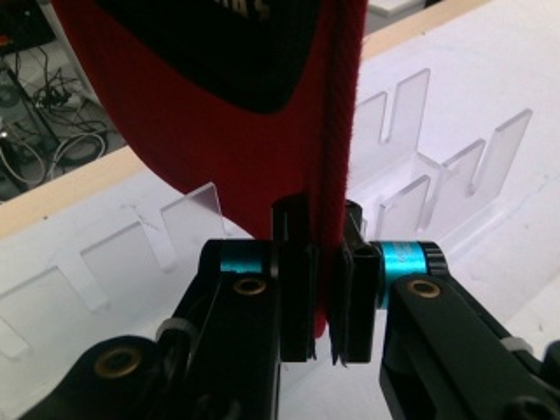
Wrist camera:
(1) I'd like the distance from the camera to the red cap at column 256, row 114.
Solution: 0.095m
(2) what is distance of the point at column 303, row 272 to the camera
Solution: 0.083m
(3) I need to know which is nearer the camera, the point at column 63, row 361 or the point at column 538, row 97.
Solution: the point at column 63, row 361
